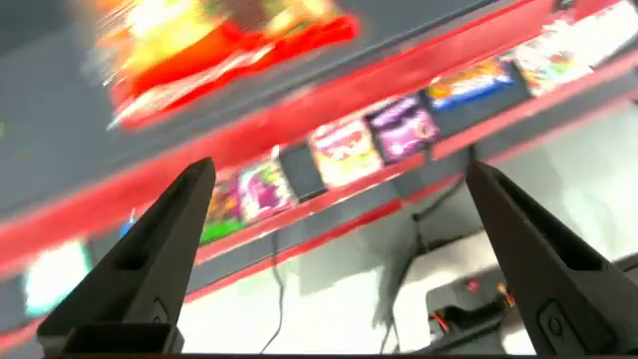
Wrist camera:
<question>In this image, which is closer: the red bag near (220, 40) or pixel (542, 122)?</question>
<answer>The red bag near (220, 40).</answer>
<question>Would pixel (236, 208) be farther from the viewpoint than pixel (354, 25)? Write 1 for yes and 0 for no.</question>
<answer>1</answer>
<question>Compute the depth of pixel (295, 342) in camera coordinates.</question>
<answer>~103.8 cm.</answer>
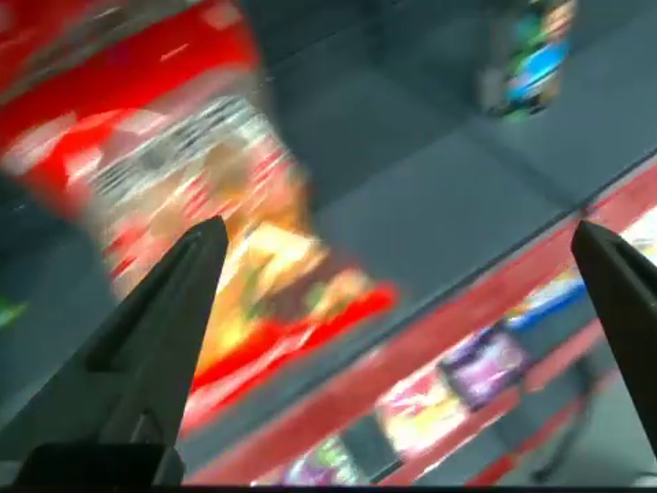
<question>In this image, which is closer: pixel (533, 86) or the red potato chip bag near (192, 178)?</question>
<answer>The red potato chip bag near (192, 178).</answer>
<question>Would pixel (13, 152) be farther from the viewpoint than the matching dark can near (526, 62)? Write 1 for yes and 0 for no.</question>
<answer>0</answer>
<question>Compute the depth of pixel (370, 277) in camera coordinates.</question>
<answer>~35.1 cm.</answer>
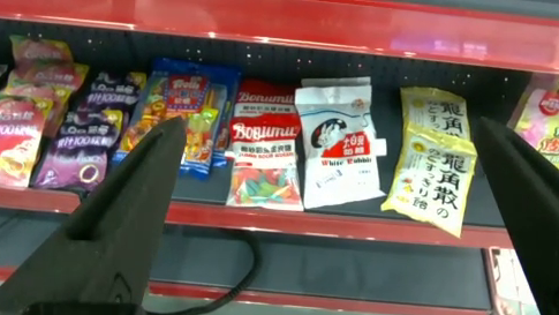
<question>In this image, which is closer: pixel (204, 29) or pixel (398, 188)?</question>
<answer>Pixel (204, 29).</answer>
<question>Would pixel (417, 171) be farther from the viewpoint than pixel (444, 302)? Write 1 for yes and 0 for no.</question>
<answer>0</answer>
<question>Compute the depth of pixel (327, 230) in camera coordinates.</question>
<answer>~64.1 cm.</answer>
